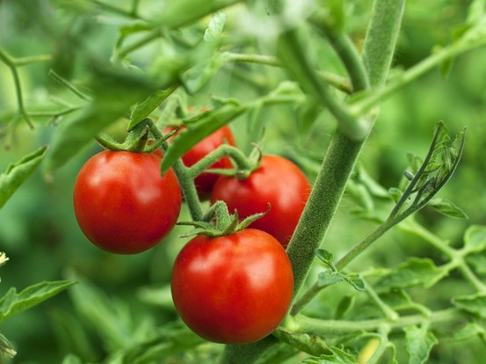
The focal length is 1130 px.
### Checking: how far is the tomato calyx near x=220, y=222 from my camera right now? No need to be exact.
The tomato calyx near x=220, y=222 is at a depth of 44 centimetres.

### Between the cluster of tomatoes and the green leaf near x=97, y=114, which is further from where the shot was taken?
In terms of distance to the camera, between the green leaf near x=97, y=114 and the cluster of tomatoes the larger belongs to the cluster of tomatoes.

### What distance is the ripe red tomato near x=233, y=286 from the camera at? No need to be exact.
The image puts the ripe red tomato near x=233, y=286 at a depth of 43 centimetres.

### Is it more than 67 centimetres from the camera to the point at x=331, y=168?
nope

